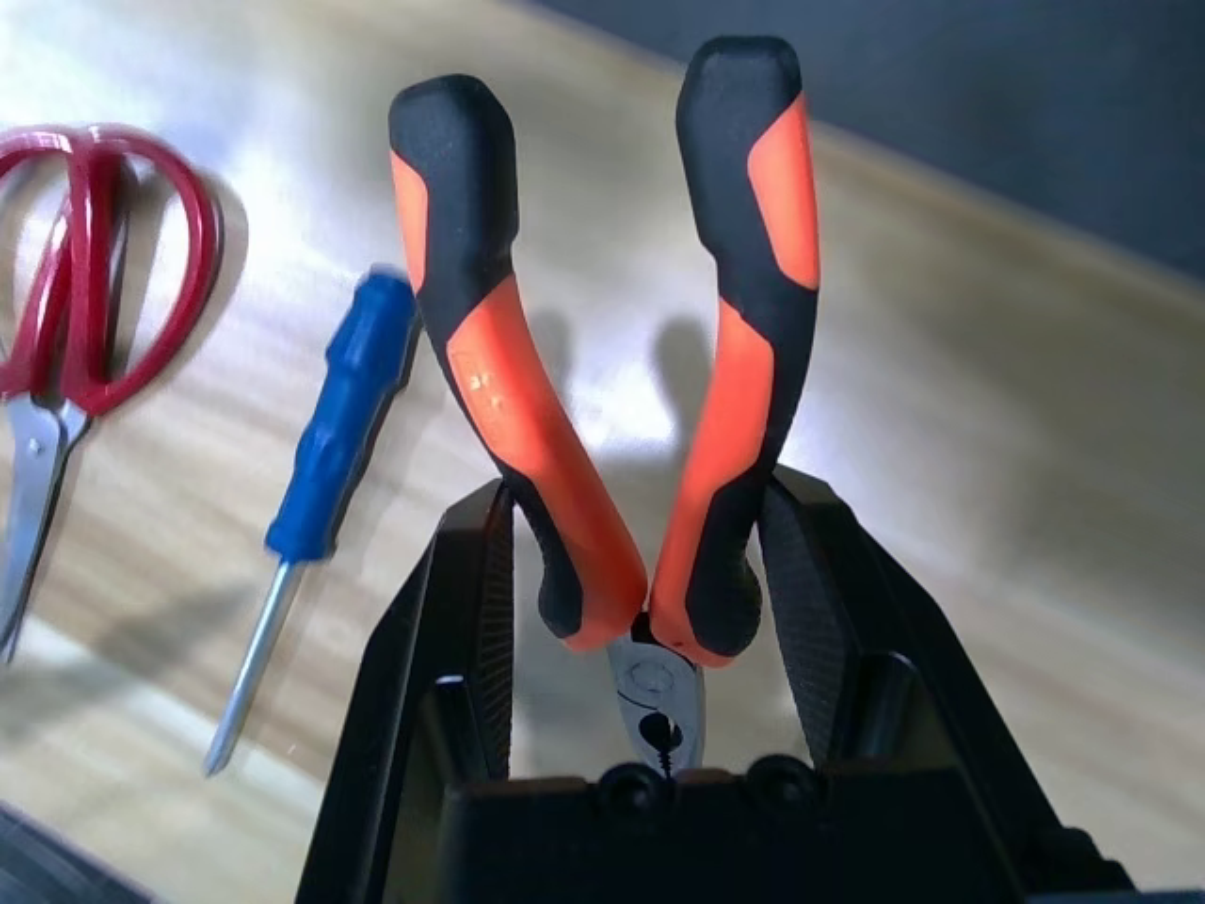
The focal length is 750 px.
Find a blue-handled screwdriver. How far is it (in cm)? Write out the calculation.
Pixel: (369, 349)
Opposite edges: (204, 767), (400, 277)
Size in pixels = sqrt((400 - 204)^2 + (767 - 277)^2) = 528 px
True size ≈ 16.5 cm
Depth = focal length * true size / size in pixels = 750 * 16.5 / 528 = 23.4 cm
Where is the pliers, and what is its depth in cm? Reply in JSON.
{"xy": [742, 123], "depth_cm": 8.7}
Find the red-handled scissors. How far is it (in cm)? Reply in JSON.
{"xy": [81, 321], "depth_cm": 23.7}
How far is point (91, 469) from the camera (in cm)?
24.1
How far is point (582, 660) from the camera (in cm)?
22.5
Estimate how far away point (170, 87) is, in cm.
25.2
